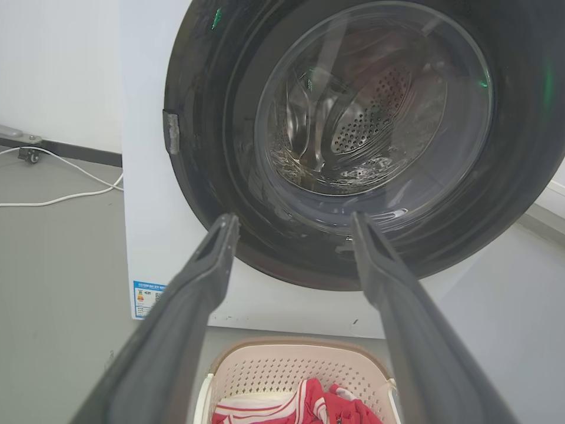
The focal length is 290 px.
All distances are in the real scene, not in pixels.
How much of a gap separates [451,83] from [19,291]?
91.9 centimetres

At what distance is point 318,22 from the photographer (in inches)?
11.63

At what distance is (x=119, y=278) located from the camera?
729mm

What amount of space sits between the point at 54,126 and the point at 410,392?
4.276 feet

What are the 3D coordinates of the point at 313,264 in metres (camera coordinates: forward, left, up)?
(0.477, -0.051, -0.085)

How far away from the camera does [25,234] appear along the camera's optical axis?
30.84 inches

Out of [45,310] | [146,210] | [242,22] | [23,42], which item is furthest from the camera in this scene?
[23,42]

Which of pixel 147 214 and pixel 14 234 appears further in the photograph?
pixel 14 234

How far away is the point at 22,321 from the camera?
1.984 ft

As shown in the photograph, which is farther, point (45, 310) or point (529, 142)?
point (45, 310)

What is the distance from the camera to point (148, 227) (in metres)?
0.460

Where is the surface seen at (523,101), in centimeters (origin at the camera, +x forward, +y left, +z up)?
(32.7, -29.6, 13.6)

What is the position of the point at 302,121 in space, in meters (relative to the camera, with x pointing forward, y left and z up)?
(0.407, -0.029, 0.129)

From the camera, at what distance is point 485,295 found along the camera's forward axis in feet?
3.210

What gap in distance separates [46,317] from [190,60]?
2.085 feet

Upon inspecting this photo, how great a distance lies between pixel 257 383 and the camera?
0.549 meters

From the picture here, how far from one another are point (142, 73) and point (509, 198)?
0.509 metres

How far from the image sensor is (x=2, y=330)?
1.909ft

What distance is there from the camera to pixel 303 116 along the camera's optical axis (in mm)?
403

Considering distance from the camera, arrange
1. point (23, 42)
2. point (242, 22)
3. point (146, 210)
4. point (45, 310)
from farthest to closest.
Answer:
point (23, 42) → point (45, 310) → point (146, 210) → point (242, 22)

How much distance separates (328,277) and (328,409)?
8.69 inches

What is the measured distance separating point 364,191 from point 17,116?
1186 mm

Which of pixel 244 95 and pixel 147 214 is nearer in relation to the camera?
pixel 244 95
